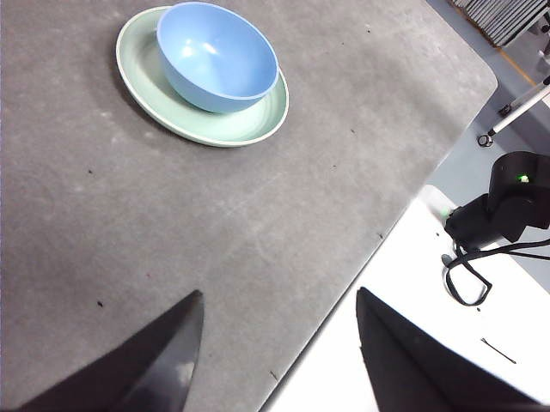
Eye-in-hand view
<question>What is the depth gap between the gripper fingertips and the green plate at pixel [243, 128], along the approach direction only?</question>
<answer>14.1 inches.</answer>
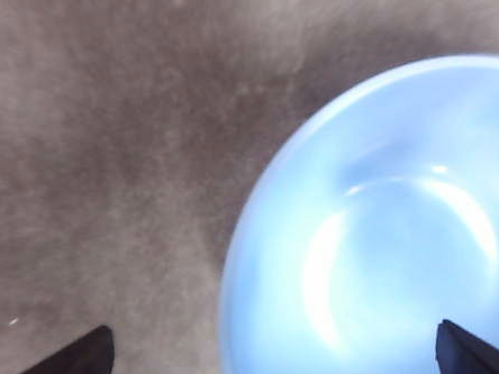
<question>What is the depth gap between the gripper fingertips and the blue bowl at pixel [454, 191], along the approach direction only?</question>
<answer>2.5 inches.</answer>
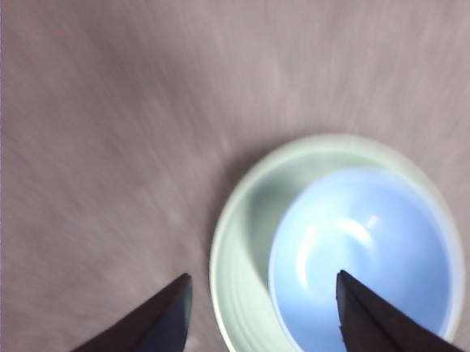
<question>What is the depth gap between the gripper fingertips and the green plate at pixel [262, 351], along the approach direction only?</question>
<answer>4.3 inches.</answer>
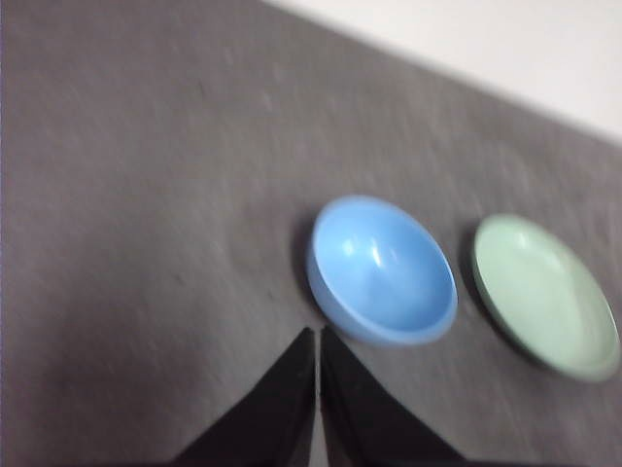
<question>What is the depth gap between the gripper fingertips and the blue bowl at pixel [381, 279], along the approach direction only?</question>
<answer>10.3 inches.</answer>
